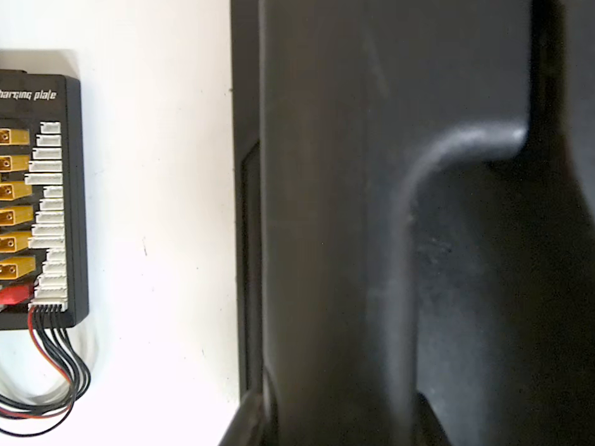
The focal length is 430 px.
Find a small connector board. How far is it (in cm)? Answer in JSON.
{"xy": [11, 116], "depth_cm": 23.9}
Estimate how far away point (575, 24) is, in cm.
6.8
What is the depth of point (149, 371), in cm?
27.1
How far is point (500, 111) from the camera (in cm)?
6.9
